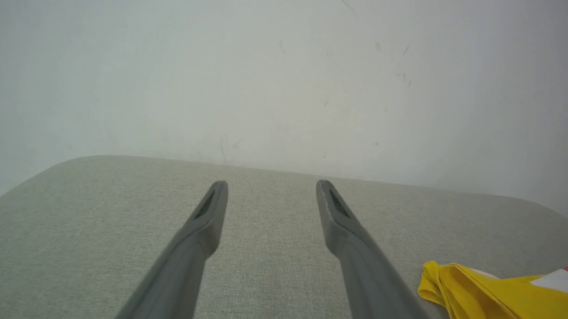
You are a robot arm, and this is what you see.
1. Find the depth of pixel (x=337, y=11). Give it in inches. Roughly is fine.
Approximately 18 in.
2. Is the distance from the camera to pixel (x=130, y=106) greater than the distance to pixel (x=309, y=265)? Write 1 for yes and 0 for no.
1
3. Kindly provide the distance between pixel (x=130, y=106) and pixel (x=458, y=83). Give it in inches. Roughly is fine.
31 in or so.
4. What's the camera's distance to pixel (x=244, y=279) (inches)? Roughly is fine.
Approximately 9 in.
